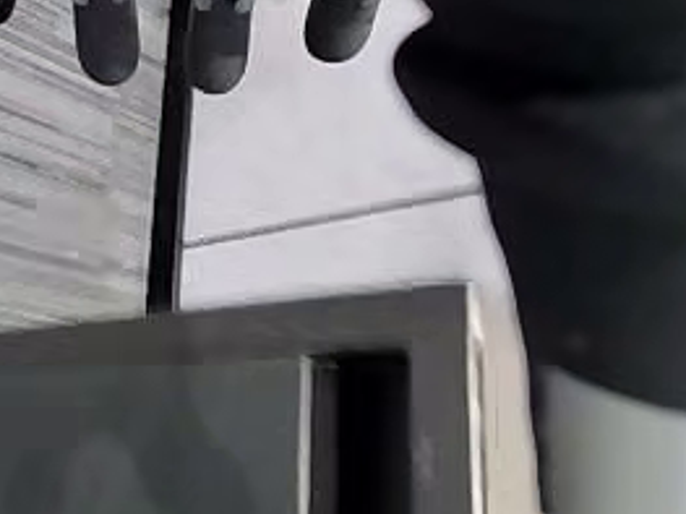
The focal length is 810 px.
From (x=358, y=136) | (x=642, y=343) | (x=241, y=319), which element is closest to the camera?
(x=642, y=343)

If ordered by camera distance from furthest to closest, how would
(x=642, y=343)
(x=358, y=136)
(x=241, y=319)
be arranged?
(x=358, y=136) > (x=241, y=319) > (x=642, y=343)

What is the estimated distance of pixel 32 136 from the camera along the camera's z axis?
805 mm

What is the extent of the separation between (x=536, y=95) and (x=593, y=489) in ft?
0.14

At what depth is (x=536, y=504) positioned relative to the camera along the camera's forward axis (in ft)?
0.64

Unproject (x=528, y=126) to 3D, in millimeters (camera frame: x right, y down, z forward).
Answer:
(14, -10, 65)

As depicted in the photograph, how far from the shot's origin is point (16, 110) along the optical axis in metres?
0.79

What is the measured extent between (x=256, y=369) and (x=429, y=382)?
5.3 cm

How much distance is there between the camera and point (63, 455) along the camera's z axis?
10.94 inches

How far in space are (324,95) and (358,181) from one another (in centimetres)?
10.4

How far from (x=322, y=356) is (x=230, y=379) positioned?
3.2 centimetres

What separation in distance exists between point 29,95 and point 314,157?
30.7 centimetres

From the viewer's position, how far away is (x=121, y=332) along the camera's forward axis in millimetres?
273

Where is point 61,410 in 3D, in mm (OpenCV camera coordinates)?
(-101, 56, 282)

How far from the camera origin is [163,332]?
0.26 metres

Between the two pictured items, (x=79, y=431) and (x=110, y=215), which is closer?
(x=79, y=431)

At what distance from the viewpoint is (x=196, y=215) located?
888 mm

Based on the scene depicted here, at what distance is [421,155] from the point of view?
753 millimetres

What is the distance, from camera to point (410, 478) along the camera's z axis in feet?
0.70

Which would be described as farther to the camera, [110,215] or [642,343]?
[110,215]

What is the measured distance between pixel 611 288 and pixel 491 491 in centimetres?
13.9

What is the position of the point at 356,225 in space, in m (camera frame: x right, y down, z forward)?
(0.010, -0.029, 0.778)
